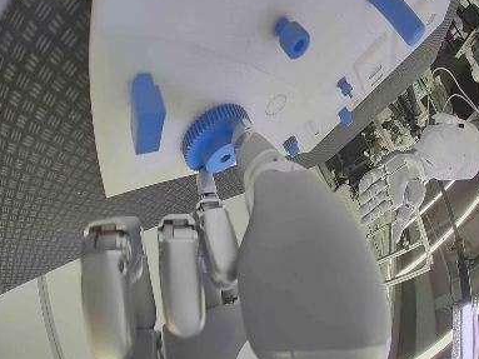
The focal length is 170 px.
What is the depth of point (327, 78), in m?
0.15
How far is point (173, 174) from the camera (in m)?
0.15
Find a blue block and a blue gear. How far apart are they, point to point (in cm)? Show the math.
Blue block: at (148, 103), depth ≈ 5.7 cm
Blue gear: at (208, 140), depth ≈ 11.6 cm
Gap across the image ≈ 1.2 cm
Depth gap = 11.6 − 5.7 = 5.9 cm
Total distance = √(gap across the image² + depth gap²) = √(1.2² + 5.9²) = 6.0 cm
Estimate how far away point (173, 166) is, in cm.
14.3
